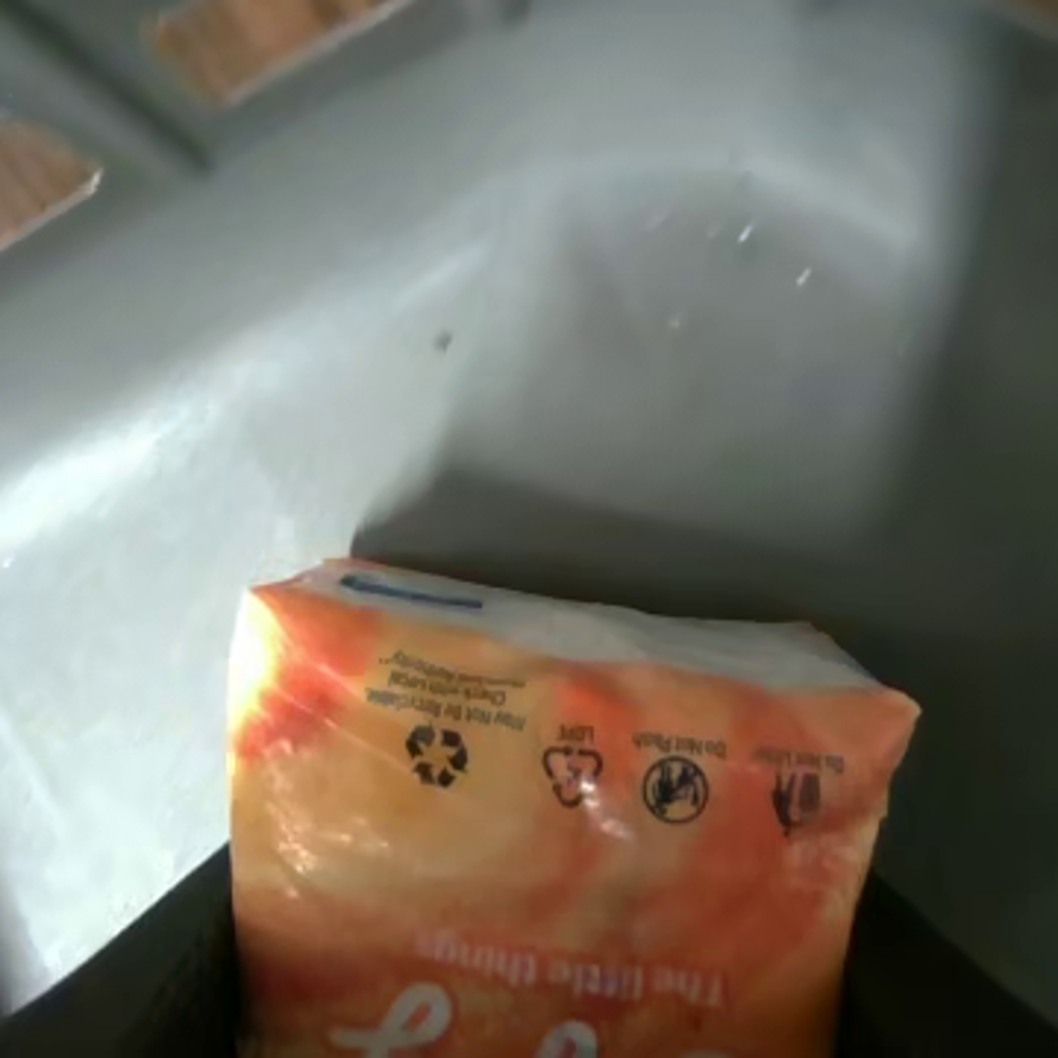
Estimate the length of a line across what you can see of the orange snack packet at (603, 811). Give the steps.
Actual span ≈ 4.3 cm
Edge pixels: (232, 807), (879, 814)
Span in pixels = √((879 - 232)² + (814 - 807)²) = 647 px
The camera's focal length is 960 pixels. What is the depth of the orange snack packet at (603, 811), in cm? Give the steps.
Distance = focal length × actual span / span in pixels = 960 × 4.3 / 647 = 6.4 cm
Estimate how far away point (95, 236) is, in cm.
8.9
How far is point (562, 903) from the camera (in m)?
0.062
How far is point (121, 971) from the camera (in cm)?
6.4
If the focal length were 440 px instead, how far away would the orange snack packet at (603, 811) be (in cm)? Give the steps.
Distance = focal length × actual span / span in pixels = 440 × 4.3 / 647 = 2.9 cm
